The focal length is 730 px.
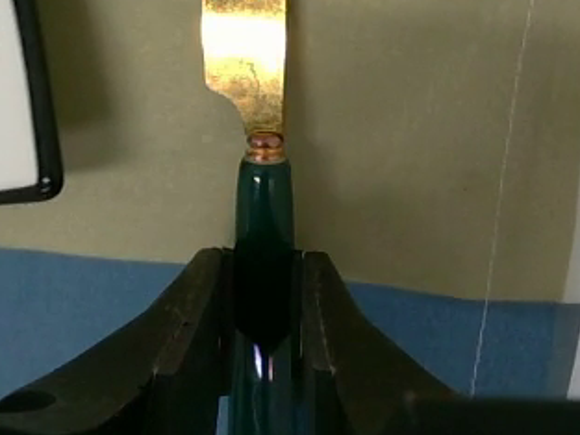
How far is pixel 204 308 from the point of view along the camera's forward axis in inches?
4.39

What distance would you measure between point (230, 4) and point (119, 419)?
8.4cm

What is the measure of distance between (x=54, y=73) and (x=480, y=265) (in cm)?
9.5

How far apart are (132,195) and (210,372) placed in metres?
0.056

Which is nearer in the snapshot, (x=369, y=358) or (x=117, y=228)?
(x=369, y=358)

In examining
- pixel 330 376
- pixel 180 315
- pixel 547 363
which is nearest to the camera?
pixel 330 376

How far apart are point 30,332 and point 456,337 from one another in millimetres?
97

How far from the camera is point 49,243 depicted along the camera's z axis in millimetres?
161

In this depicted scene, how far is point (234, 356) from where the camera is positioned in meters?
0.143

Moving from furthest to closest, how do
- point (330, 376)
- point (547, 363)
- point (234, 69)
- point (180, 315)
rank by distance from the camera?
point (547, 363), point (234, 69), point (180, 315), point (330, 376)

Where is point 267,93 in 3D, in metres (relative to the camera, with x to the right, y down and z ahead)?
(-0.004, -0.023, 0.136)

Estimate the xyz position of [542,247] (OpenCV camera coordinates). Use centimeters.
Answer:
(5.1, 0.6, 14.7)

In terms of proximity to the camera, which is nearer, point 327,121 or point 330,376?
point 330,376

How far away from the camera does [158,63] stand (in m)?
0.141

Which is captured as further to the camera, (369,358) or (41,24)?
(41,24)

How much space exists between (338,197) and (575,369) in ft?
0.218

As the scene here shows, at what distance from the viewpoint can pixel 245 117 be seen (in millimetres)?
137

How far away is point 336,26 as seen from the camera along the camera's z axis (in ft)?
0.442

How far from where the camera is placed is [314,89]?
14.0 cm

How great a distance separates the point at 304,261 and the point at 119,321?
0.053 meters

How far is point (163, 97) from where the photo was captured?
0.473 feet

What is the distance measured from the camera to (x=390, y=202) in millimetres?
147

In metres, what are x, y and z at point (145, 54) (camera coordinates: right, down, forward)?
(-0.028, -0.032, 0.141)
